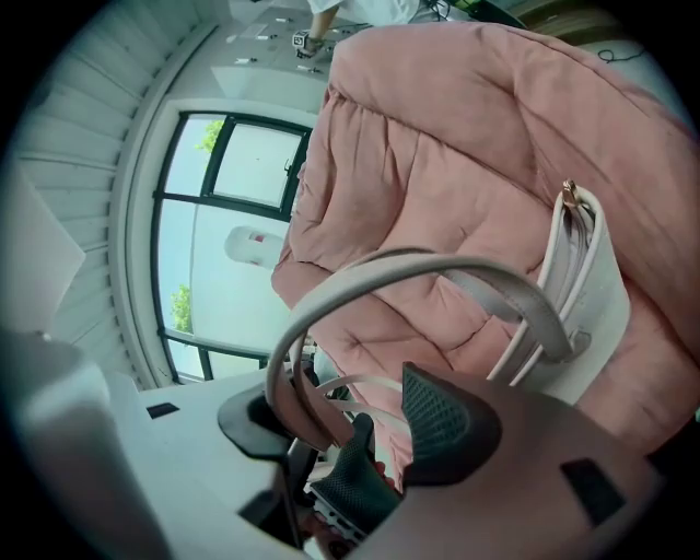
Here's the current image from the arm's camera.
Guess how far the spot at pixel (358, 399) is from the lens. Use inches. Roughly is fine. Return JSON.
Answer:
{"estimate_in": 12}
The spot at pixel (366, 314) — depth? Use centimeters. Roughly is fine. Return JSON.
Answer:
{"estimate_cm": 37}
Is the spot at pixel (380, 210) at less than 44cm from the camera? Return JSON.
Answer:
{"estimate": true}
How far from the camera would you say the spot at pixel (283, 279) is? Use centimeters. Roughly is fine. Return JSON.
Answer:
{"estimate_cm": 43}
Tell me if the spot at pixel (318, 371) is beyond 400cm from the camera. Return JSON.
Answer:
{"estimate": false}
